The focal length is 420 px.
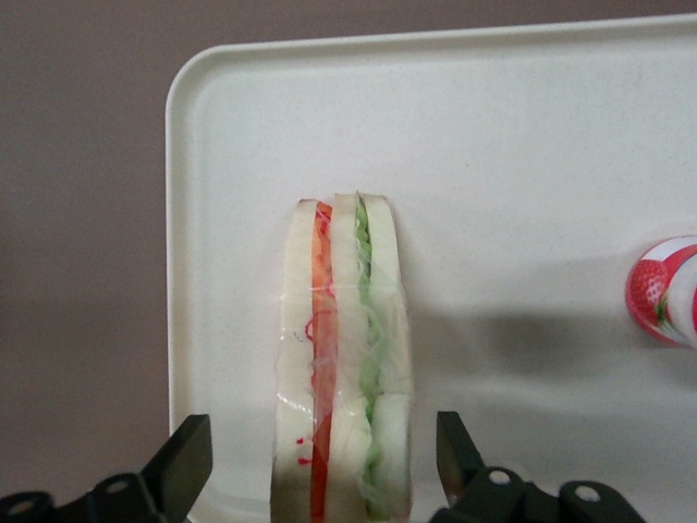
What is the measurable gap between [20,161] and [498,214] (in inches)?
10.95

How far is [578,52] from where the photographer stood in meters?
0.186

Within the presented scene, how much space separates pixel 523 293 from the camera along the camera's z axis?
7.74 inches

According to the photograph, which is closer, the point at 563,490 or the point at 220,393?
the point at 563,490

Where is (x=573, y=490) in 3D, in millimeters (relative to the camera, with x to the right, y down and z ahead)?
(49, 49, 93)

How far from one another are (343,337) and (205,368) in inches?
5.25

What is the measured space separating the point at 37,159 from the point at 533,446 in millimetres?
317

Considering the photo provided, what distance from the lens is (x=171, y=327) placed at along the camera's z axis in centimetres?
22.8

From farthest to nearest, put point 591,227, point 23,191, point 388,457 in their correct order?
point 23,191
point 591,227
point 388,457

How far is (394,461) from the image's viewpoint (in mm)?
125

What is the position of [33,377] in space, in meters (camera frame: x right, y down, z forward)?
(-0.201, 0.069, 0.265)

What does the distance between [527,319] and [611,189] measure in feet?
0.226

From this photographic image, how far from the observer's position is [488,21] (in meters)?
0.197

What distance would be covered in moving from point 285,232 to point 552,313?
135 millimetres

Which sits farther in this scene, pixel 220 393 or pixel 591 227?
pixel 220 393

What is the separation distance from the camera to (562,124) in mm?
190

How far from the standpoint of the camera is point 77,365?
257mm

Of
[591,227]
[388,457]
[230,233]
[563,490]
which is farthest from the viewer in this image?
[230,233]

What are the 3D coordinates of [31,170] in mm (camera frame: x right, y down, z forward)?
(-193, -58, 253)

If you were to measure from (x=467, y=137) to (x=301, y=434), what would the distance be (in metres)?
0.150

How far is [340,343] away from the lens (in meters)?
0.133

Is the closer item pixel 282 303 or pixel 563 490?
pixel 563 490

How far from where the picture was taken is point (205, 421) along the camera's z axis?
13.6cm
